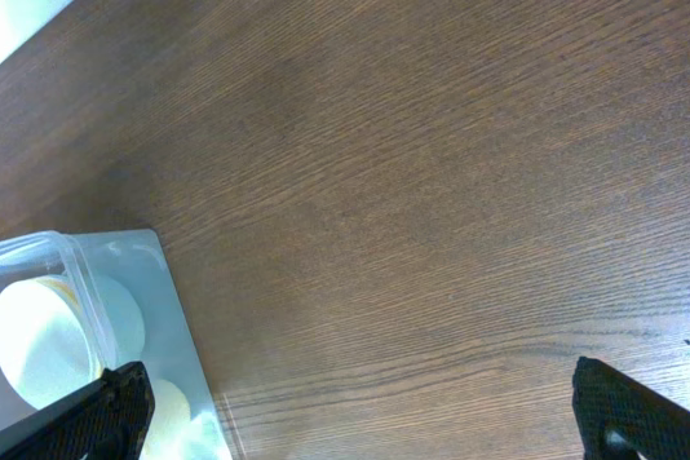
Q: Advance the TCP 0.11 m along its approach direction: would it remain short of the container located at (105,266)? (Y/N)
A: Y
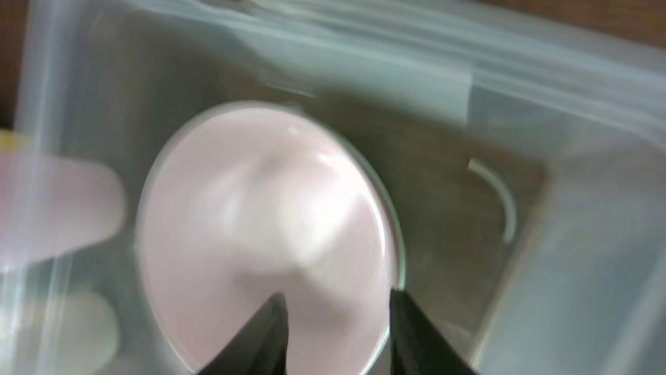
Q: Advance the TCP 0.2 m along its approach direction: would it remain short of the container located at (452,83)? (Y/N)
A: N
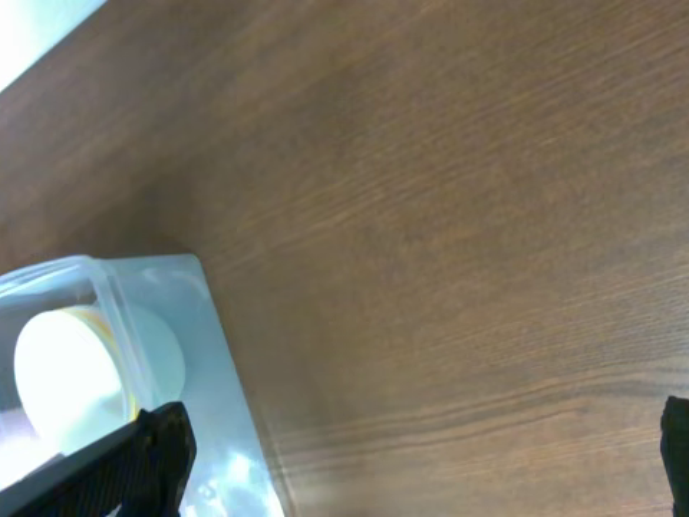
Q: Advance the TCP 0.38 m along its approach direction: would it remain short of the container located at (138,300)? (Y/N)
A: N
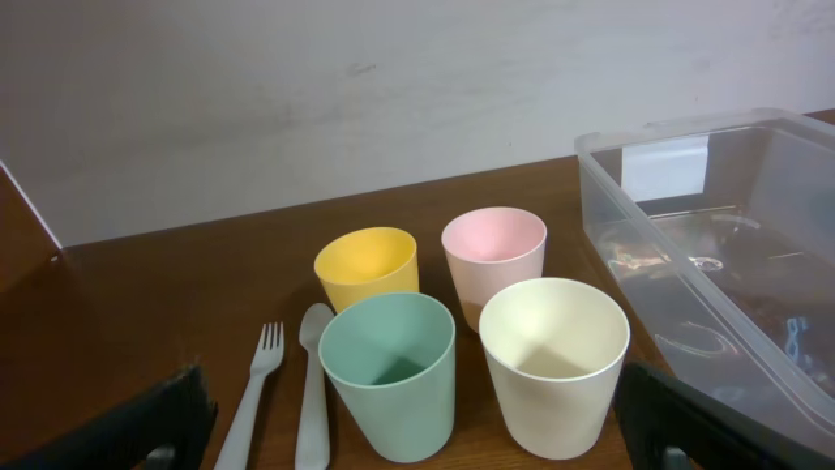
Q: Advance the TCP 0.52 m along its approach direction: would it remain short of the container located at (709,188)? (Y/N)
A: N
